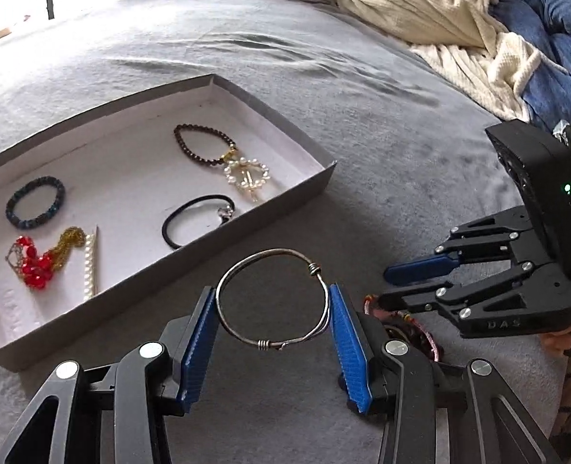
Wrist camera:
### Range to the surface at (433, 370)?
From the viewpoint of this photo, the surface at (433, 370) is 7cm away.

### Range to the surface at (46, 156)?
From the viewpoint of this photo, the surface at (46, 156) is 21cm away.

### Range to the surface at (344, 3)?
From the viewpoint of this photo, the surface at (344, 3) is 84cm away.

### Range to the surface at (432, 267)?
From the viewpoint of this photo, the surface at (432, 267) is 21cm away.

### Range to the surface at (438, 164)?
From the viewpoint of this photo, the surface at (438, 164) is 34cm away.

